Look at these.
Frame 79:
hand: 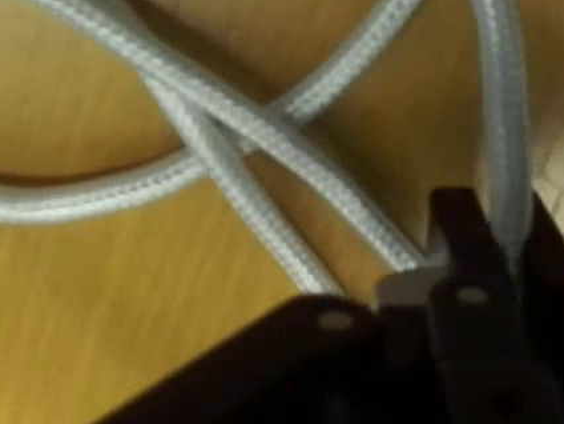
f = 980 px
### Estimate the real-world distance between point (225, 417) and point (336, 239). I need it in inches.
3.5

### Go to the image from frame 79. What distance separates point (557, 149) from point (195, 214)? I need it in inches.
2.7

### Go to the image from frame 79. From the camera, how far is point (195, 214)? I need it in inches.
7.4

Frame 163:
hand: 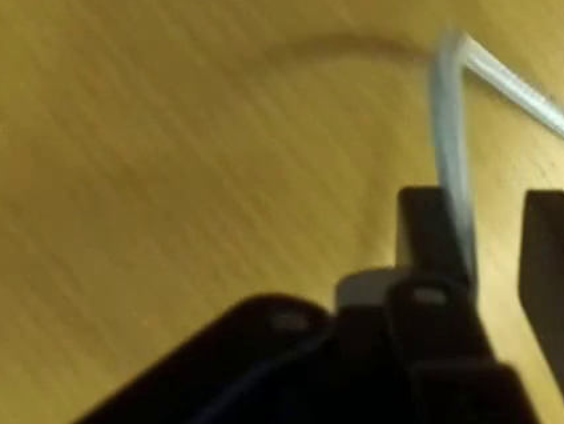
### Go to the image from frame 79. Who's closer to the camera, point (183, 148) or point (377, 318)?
point (377, 318)

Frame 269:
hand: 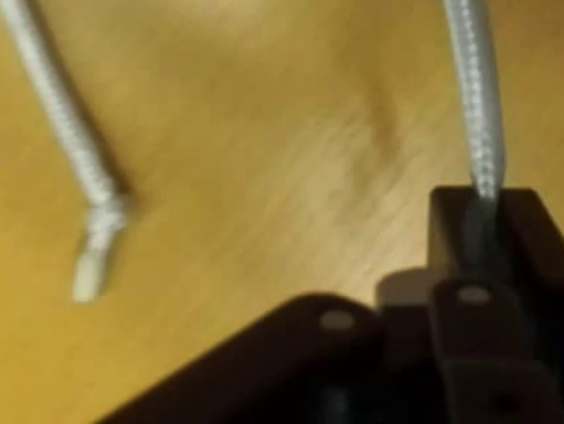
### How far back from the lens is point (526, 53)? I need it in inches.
9.1

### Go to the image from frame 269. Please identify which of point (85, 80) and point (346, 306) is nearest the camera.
point (346, 306)

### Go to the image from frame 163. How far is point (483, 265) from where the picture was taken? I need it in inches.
10.0

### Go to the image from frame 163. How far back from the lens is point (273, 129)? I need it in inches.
10.0

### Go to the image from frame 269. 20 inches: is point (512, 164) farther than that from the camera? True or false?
False.

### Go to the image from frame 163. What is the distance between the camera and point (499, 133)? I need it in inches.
9.9

